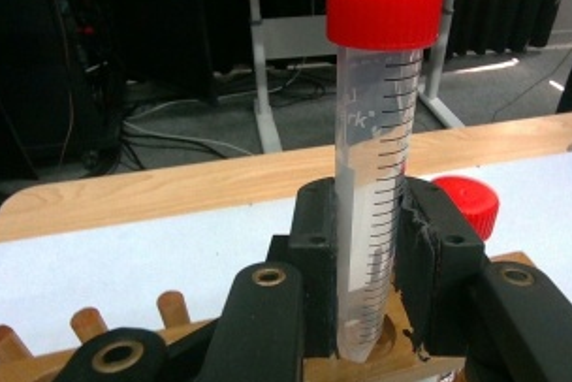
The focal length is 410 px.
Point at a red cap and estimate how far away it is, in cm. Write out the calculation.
Pixel: (382, 6)
Edge pixels: (328, 12), (439, 12)
Size in the image = 439 − 328 = 111 px
Actual size ≈ 1.8 cm
Depth = focal length × actual size ÷ size in the image = 410 × 1.8 ÷ 111 = 6.6 cm
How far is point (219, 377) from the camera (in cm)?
4.8
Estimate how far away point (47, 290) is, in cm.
24.6
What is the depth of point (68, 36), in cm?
106.8
